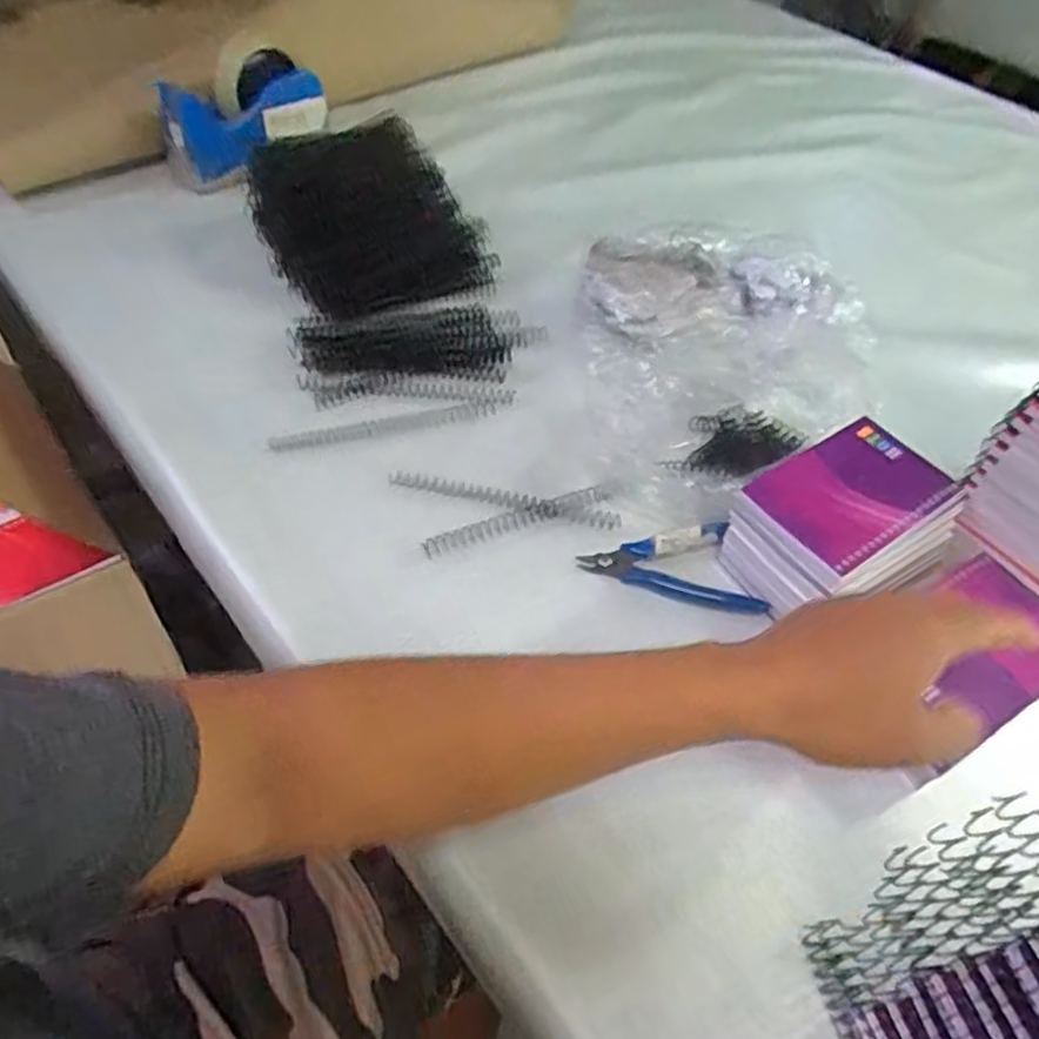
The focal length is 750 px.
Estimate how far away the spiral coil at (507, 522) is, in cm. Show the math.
Endpoints: (434, 535), (614, 528)
Physical size ≈ 12.2 cm
Size in pixels = √((614 - 434)² + (535 - 528)²) = 180 px
Depth = focal length · physical size / size in pixels = 750 · 12.2 / 180 = 50.8 cm
